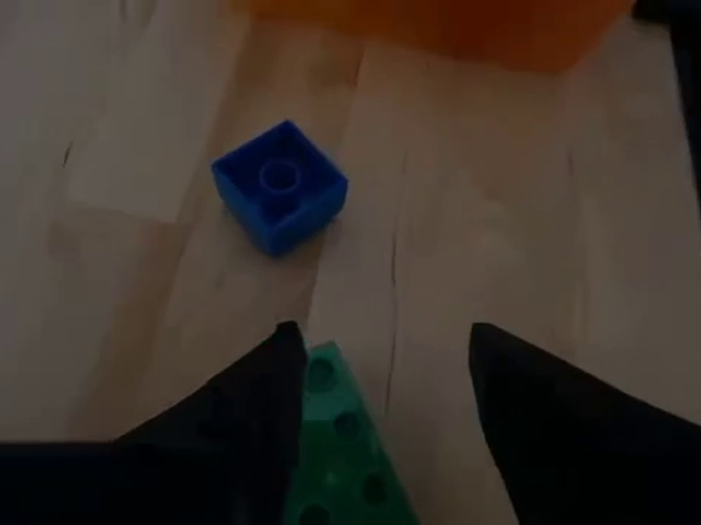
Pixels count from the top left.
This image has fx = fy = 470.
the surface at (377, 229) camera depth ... 17 cm
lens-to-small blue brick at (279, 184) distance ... 16 cm
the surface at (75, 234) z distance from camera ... 16 cm
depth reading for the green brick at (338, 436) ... 13 cm
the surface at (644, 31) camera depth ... 24 cm
